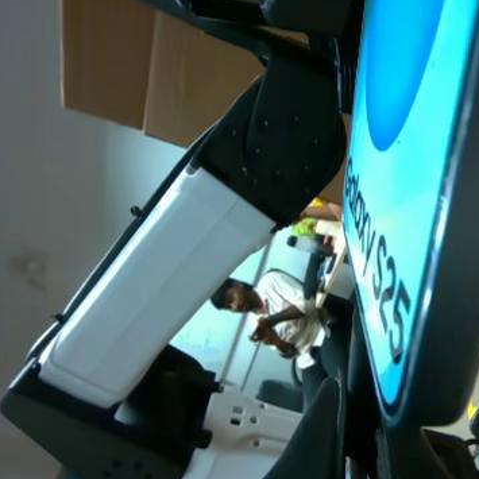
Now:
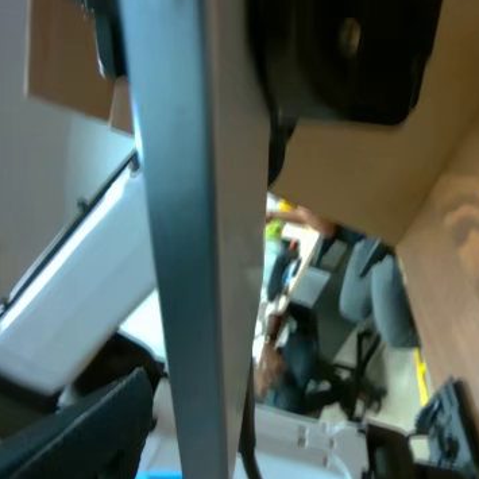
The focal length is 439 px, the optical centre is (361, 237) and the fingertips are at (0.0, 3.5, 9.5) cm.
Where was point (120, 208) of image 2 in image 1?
[177, 208]
